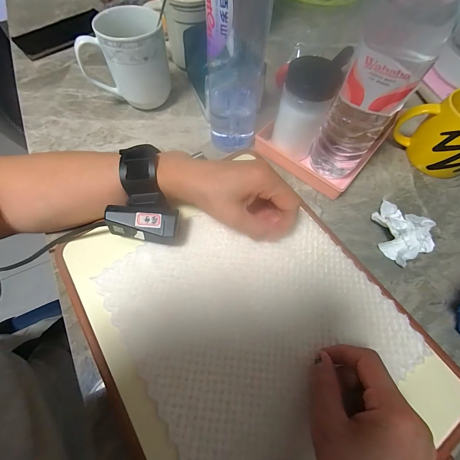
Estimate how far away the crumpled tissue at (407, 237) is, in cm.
29.1
